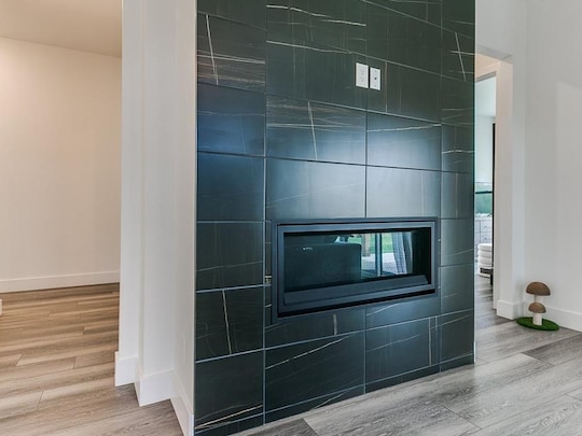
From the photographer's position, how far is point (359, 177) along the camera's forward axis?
77.0 inches

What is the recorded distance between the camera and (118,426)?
5.72ft

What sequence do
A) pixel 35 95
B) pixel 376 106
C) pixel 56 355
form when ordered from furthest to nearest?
pixel 35 95
pixel 56 355
pixel 376 106

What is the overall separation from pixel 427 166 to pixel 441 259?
589mm

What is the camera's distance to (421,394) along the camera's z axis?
6.49 ft

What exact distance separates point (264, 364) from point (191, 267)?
0.56m

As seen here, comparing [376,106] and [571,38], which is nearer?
[376,106]

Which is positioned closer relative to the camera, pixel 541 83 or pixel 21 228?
pixel 541 83

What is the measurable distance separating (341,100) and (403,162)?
528 mm

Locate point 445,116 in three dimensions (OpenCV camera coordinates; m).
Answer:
(0.98, -0.64, 2.25)

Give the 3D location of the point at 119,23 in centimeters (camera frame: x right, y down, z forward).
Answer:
(-178, -203, 382)

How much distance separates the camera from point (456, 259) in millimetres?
2310

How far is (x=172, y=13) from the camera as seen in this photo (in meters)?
1.94

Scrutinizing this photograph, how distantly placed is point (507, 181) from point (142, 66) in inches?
121

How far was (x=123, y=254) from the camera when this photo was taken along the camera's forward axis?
6.94ft

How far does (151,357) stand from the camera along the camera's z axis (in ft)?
6.49

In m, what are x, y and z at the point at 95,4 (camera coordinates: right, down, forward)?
(-1.84, -2.01, 3.46)

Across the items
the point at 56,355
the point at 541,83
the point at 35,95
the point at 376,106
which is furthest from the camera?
the point at 35,95

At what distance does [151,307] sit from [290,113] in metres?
1.24

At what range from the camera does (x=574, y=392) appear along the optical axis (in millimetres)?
1961

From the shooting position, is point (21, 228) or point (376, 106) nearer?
point (376, 106)

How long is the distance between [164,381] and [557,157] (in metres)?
3.38

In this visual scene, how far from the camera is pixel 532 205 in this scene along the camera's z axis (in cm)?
321
